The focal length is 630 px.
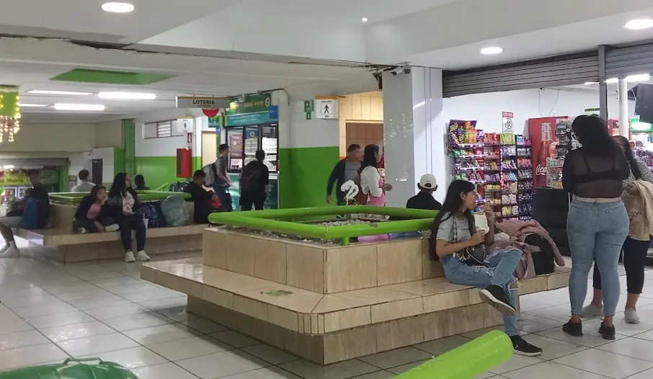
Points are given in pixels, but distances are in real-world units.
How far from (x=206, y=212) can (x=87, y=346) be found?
216 inches

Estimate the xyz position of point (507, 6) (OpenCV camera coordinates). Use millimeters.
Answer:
(2110, -2135, 7363)

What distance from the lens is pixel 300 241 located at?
5.02m

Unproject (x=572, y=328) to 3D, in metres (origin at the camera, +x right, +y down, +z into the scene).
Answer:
(1.97, 1.12, 5.04)

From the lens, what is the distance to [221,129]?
1426cm

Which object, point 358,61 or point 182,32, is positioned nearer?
point 182,32

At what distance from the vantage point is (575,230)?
499cm

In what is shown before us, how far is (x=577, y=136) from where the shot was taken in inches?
196

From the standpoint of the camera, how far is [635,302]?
18.0 ft

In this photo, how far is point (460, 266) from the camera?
15.8 feet

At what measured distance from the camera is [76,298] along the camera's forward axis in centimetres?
664

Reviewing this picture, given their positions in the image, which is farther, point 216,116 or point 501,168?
point 216,116

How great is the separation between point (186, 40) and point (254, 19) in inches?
37.6

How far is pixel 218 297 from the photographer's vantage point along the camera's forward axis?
4.84m

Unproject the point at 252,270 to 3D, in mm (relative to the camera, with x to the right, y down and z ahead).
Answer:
(-627, 689, 5352)

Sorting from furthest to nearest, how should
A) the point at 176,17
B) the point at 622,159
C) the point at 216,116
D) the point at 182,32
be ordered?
the point at 216,116 > the point at 182,32 > the point at 176,17 > the point at 622,159

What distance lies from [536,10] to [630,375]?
14.5ft

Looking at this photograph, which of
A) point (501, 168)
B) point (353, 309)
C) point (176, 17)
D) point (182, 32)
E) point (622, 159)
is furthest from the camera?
point (501, 168)

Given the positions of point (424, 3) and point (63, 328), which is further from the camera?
point (424, 3)

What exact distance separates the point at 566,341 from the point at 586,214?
100 centimetres

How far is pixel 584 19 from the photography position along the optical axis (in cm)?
667

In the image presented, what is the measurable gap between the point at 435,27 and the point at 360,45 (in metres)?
1.35

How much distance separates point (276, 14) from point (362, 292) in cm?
481
